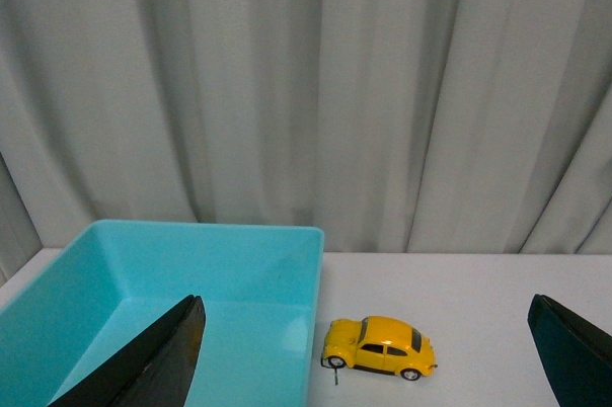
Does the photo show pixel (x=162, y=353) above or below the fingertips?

below

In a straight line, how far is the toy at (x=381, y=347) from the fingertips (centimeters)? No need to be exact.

roughly 29 centimeters

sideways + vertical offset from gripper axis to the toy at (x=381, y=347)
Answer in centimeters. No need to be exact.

4 centimeters right / 22 centimeters down

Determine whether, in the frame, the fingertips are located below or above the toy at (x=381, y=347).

above

